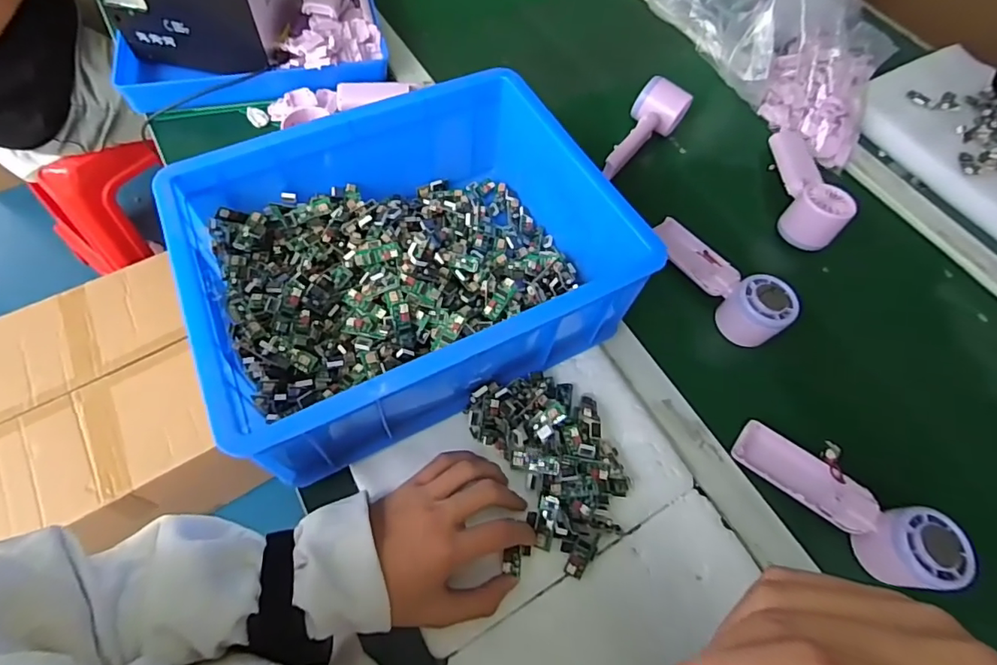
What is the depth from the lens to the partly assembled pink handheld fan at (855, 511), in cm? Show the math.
Opposite edges: (737, 437), (971, 584)
Actual size across the view ≈ 23.5 cm
Size in pixels = sqrt((971 - 737)^2 + (584 - 437)^2) = 276 px
Focal length ≈ 500 px
Distance = focal length * actual size / size in pixels = 500 * 23.5 / 276 = 42.6 cm
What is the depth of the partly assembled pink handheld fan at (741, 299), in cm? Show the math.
Opposite edges: (654, 229), (799, 311)
Actual size across the view ≈ 17.8 cm
Size in pixels = sqrt((799 - 654)^2 + (311 - 229)^2) = 167 px
Distance = focal length * actual size / size in pixels = 500 * 17.8 / 167 = 53.3 cm
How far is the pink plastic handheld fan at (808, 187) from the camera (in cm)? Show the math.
Opposite edges: (769, 136), (845, 227)
Actual size across the view ≈ 14.1 cm
Size in pixels = sqrt((845 - 769)^2 + (227 - 136)^2) = 119 px
Distance = focal length * actual size / size in pixels = 500 * 14.1 / 119 = 59.2 cm
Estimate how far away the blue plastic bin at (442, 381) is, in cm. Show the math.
Opposite edges: (193, 363), (648, 224)
Actual size across the view ≈ 42.7 cm
Size in pixels = sqrt((648 - 193)^2 + (363 - 224)^2) = 476 px
Distance = focal length * actual size / size in pixels = 500 * 42.7 / 476 = 44.9 cm
